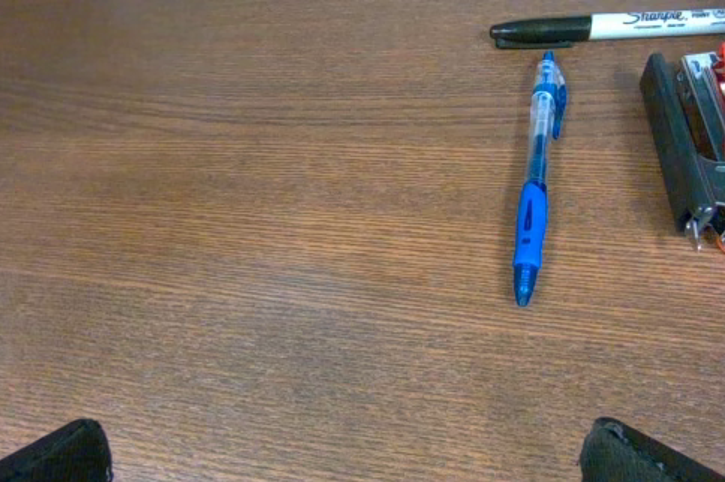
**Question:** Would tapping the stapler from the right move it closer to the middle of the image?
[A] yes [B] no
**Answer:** A

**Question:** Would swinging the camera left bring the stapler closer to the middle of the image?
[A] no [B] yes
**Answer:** A

